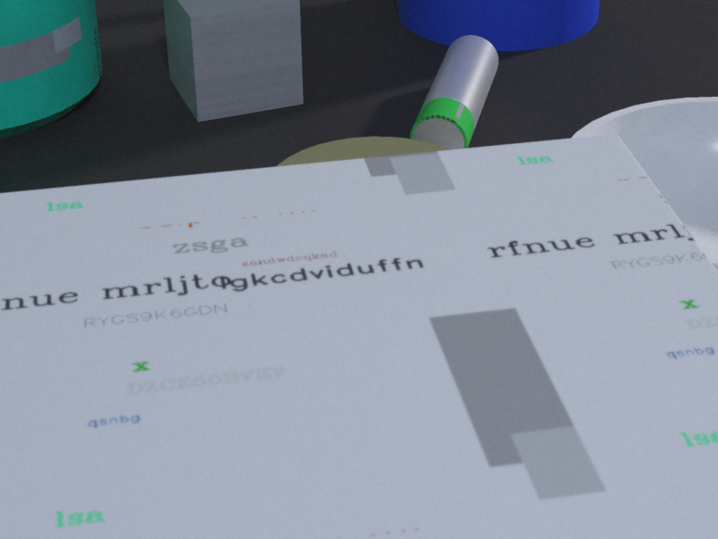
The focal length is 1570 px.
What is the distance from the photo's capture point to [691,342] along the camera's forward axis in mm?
298

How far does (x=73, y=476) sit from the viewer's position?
10.48 inches

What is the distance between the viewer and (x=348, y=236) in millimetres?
334

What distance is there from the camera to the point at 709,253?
1.435 feet

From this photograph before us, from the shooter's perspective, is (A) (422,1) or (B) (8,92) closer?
(B) (8,92)

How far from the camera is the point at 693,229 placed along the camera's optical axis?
17.66 inches

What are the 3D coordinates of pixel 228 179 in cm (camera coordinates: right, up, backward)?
(-3.0, 2.1, -35.8)

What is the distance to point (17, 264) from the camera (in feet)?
1.071

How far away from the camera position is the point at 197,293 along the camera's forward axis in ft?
1.037

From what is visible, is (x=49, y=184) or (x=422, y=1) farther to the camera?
(x=422, y=1)

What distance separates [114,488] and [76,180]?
9.42 inches

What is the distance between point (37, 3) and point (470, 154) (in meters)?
0.190

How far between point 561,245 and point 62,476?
0.393 feet

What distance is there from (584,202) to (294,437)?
0.104m

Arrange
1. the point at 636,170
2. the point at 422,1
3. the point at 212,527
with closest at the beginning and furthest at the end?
the point at 212,527 → the point at 636,170 → the point at 422,1

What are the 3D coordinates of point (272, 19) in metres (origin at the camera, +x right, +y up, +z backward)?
(-0.028, 0.082, -0.515)

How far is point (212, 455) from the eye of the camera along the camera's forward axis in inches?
10.66
